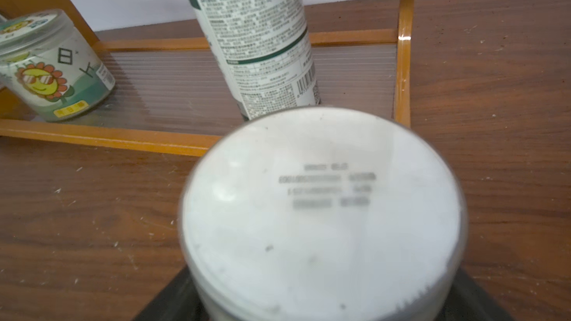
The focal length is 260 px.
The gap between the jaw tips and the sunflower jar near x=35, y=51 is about 13.2 inches.
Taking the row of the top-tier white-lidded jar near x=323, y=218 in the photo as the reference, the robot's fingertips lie below it.
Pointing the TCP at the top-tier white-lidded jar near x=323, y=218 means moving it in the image up.
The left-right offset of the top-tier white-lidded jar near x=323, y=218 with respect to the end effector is 0.1 inches to the right.
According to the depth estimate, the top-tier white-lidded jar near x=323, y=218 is 2.7 inches from the camera.
